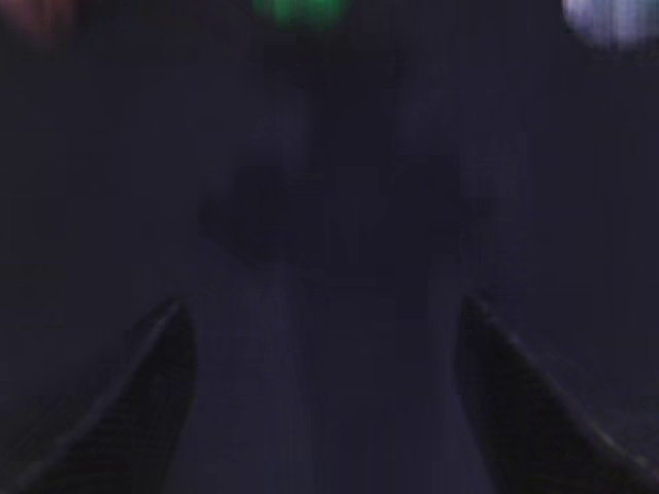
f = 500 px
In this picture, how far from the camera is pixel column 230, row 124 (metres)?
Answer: It's 0.208 m away.
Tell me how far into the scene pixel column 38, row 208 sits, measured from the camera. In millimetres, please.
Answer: About 208 mm from the camera.
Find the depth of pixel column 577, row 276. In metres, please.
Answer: Looks like 0.205 m.
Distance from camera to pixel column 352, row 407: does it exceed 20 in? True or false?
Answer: False
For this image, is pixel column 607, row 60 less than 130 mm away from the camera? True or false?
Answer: False
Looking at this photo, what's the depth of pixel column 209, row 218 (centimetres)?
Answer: Looks like 20.7 cm.
